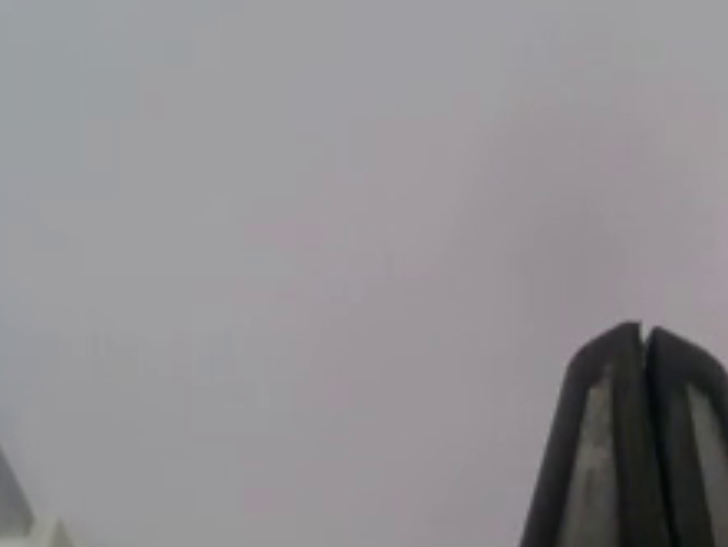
Operator: Point x=126, y=70 or point x=103, y=416: which one is farther away from the camera?
[A] point x=103, y=416 [B] point x=126, y=70
Robot: [A] point x=103, y=416
Operator: For this image, determine the depth of point x=647, y=153.
[A] 58 cm [B] 114 cm [C] 15 cm [D] 30 cm
Robot: [A] 58 cm
Operator: depth of point x=242, y=294
[A] 115 cm [B] 66 cm
Robot: [B] 66 cm
Operator: How much distance separates the camera from point x=80, y=1?
[A] 81 cm [B] 40 cm [C] 57 cm
Robot: [C] 57 cm
Operator: Give an estimate of the distance between point x=126, y=70 and point x=505, y=41.
[A] 40 cm [B] 85 cm [C] 19 cm [D] 181 cm
Robot: [C] 19 cm
Operator: Between point x=103, y=416 and point x=242, y=294, what's the distance?
[A] 7 cm [B] 14 cm
Robot: [B] 14 cm
Operator: Am I right that point x=429, y=354 is closer to the camera than point x=505, y=41, or not?
[A] Yes [B] No
Robot: [B] No
